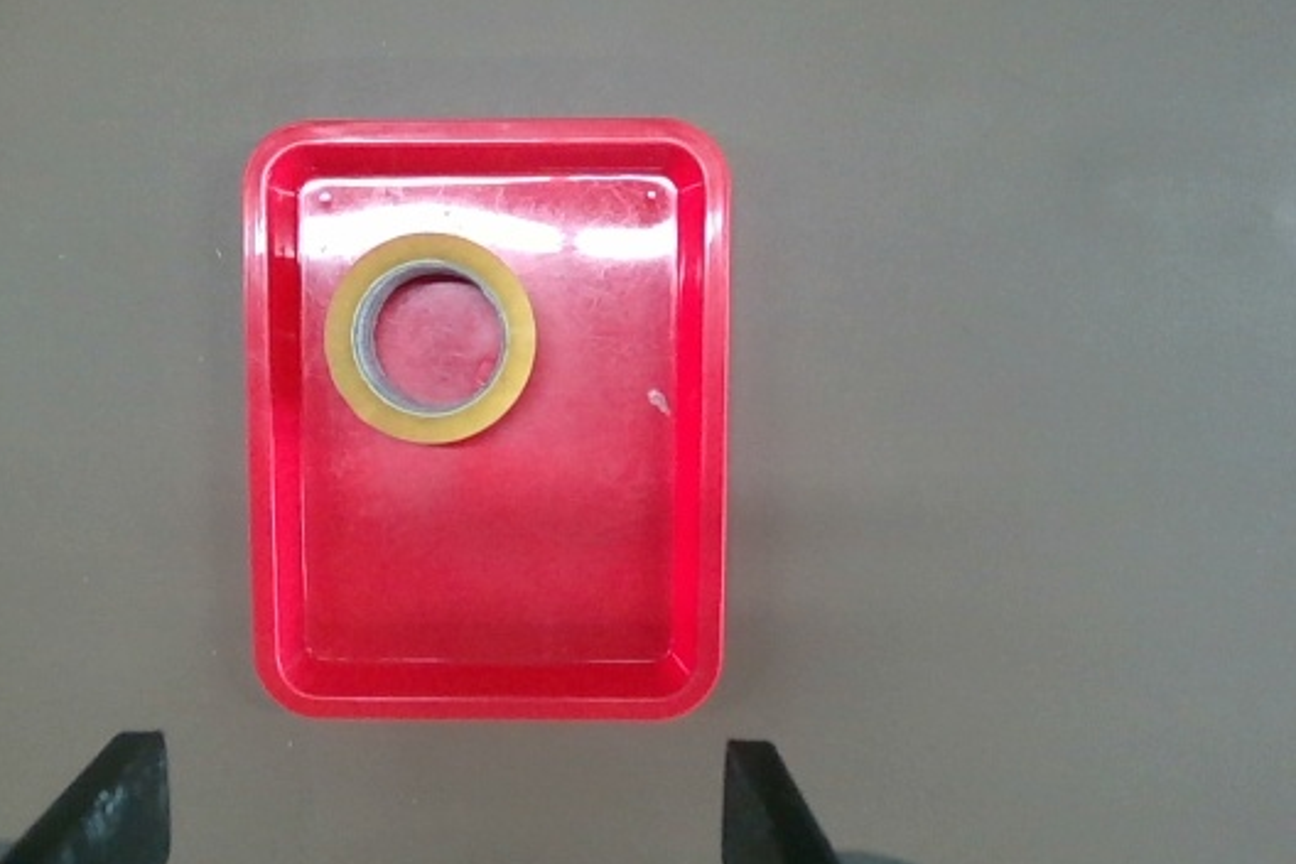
Prompt: Looking at the tape and the tray seen at column 489, row 563, which would measure shorter in length if you took a ruler to it?
Response: The tape.

Prompt: Should the tray seen at column 489, row 563 go down or up in the frame in order to reach the tape?
Response: Up.

Prompt: Considering only horizontal position, should the tape be moved right or left to be centred in the frame?
Response: Right.

